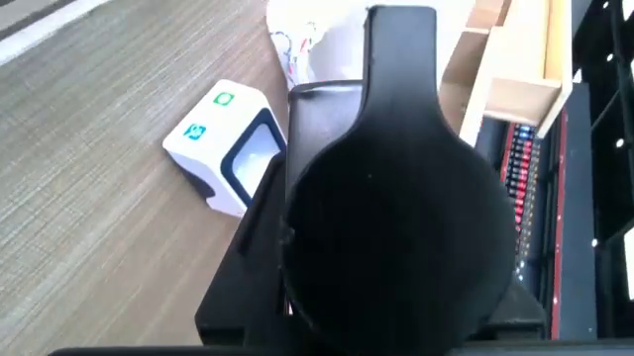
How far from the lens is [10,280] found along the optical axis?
0.215 m

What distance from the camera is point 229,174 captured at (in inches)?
11.79

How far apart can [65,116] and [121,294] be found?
0.579ft

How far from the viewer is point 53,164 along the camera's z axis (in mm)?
218

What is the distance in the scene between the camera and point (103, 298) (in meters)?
0.286

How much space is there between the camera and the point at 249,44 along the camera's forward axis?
0.359 m

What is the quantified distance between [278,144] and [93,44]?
185 mm

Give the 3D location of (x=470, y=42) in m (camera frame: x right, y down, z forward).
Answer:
(0.348, -0.303, 0.745)

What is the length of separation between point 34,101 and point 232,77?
18.3cm

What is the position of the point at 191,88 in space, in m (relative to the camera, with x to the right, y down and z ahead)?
(-0.119, -0.081, 0.306)

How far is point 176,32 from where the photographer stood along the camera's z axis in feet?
0.896

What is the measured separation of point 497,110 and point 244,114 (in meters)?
0.802

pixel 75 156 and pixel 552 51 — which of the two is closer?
pixel 75 156

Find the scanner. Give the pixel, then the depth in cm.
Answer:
(233,143), 29.1 cm

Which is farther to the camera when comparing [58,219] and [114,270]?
[114,270]

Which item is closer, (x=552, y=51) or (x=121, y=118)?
(x=121, y=118)

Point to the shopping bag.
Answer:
(317,40)

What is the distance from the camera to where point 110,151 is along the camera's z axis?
9.93 inches

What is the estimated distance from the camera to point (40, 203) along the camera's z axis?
21.8cm
